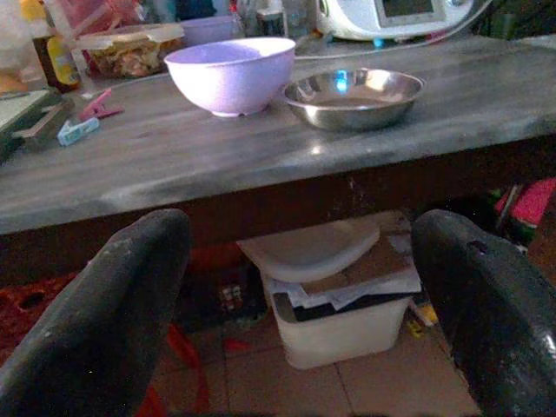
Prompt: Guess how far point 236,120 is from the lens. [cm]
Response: It's about 35.0 cm away.

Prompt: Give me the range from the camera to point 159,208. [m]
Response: 0.257 m.

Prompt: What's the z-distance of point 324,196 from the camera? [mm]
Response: Somewhere near 284 mm.

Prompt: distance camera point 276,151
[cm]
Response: Close to 28.8 cm.

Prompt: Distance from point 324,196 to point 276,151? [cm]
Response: Somewhere around 5.4 cm.

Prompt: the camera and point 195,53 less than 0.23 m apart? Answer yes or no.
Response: No

